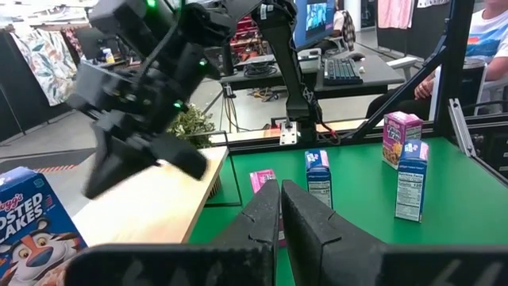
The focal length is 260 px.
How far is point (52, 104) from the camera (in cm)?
438.0
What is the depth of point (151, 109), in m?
0.27
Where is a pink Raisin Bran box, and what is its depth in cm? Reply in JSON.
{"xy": [402, 124], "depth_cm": 53.5}
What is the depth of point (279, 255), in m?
0.44
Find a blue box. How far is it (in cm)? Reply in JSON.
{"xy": [411, 163], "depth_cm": 40.7}
